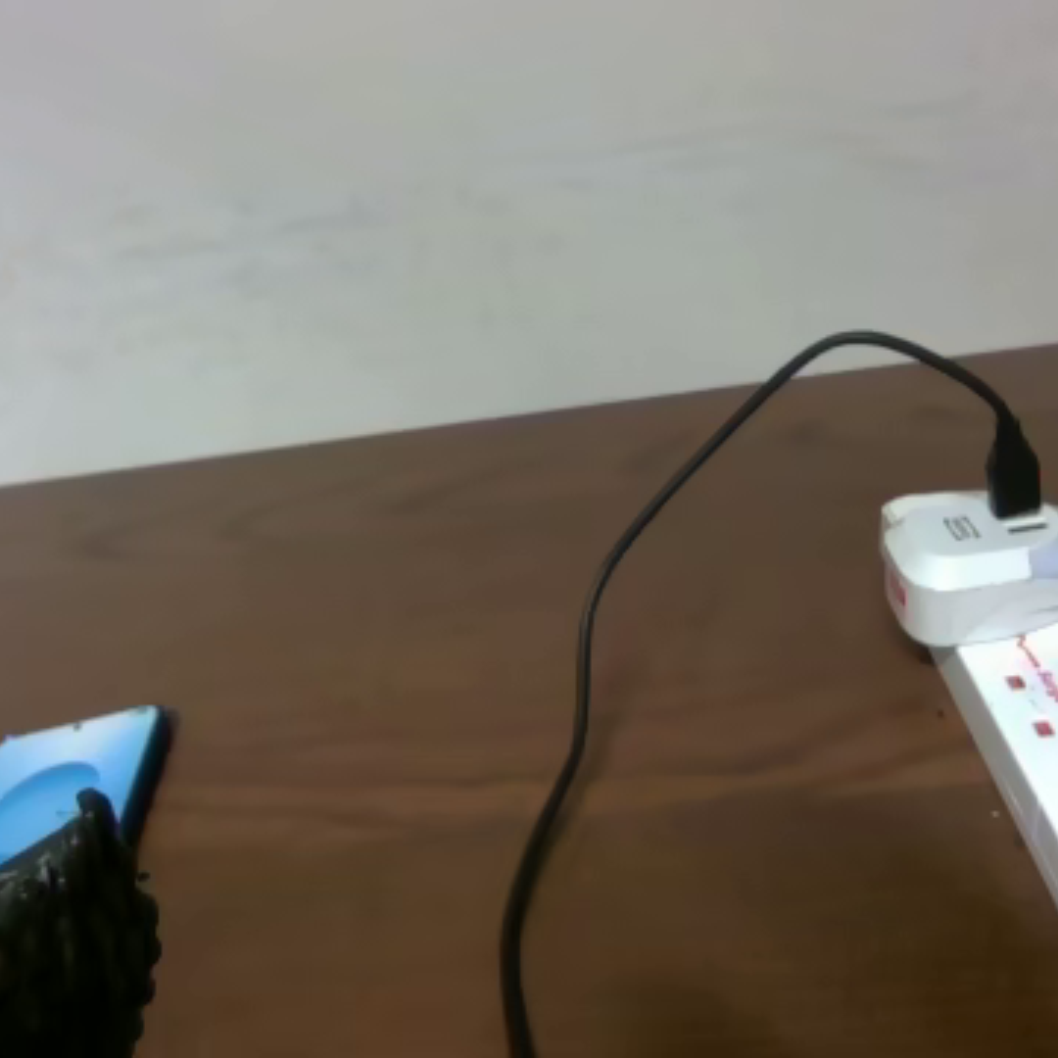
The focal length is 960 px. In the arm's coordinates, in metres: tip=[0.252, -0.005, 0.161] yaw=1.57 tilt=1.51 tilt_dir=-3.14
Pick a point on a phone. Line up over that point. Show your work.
Phone: at (104, 753)
Spot straight below the gripper: below the image
Offset right in the image ~ -0.214 m
Offset up in the image ~ 0.225 m
Image right, in the arm's axes = (cos(yaw), sin(yaw)) = (cos(1.57), sin(1.57)) = (0.001, 1.000)
Image up, in the arm's axes = (-sin(yaw), cos(yaw)) = (-1.000, 0.001)
Move = offset right * image right + offset up * image up = -0.214 * (0.001, 1.000) + 0.225 * (-1.000, 0.001) = (-0.225, -0.214) m
Target = tip + move = (0.252, -0.005) + (-0.225, -0.214) = (0.027, -0.219) m
Length of the move = sqrt((-0.225)**2 + (-0.214)**2) = 0.311 m
Lined up already (within 0.02 m)? 0.311 >= 0.02, so no
